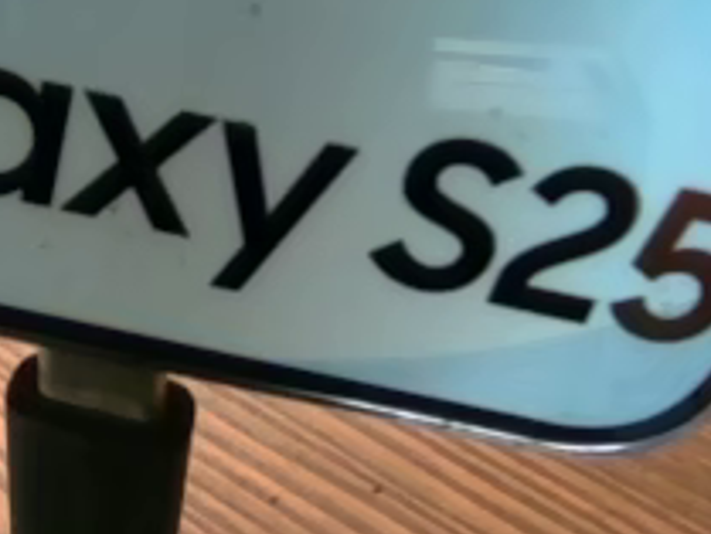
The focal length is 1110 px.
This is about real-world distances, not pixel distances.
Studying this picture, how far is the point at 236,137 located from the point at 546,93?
1.5 cm

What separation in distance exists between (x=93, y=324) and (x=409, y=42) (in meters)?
0.023

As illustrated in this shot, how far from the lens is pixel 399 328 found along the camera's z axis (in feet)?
0.205

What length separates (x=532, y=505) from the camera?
0.351 metres

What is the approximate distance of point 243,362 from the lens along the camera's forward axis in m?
0.063

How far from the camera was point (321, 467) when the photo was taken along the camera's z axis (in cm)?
37.0

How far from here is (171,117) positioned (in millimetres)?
56

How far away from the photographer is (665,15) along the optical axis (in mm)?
57

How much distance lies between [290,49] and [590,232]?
0.018 metres

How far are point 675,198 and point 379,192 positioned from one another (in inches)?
0.57

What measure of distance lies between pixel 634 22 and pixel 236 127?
1.9 cm

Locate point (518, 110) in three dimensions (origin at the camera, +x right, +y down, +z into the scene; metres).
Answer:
(0.008, -0.008, 0.058)

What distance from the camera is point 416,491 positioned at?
0.360 meters

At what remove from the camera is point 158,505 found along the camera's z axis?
0.261 feet

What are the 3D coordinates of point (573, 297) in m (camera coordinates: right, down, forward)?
(0.011, 0.002, 0.062)

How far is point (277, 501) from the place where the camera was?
0.372m

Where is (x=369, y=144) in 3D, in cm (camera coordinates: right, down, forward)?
(0.0, -0.6, 5.8)
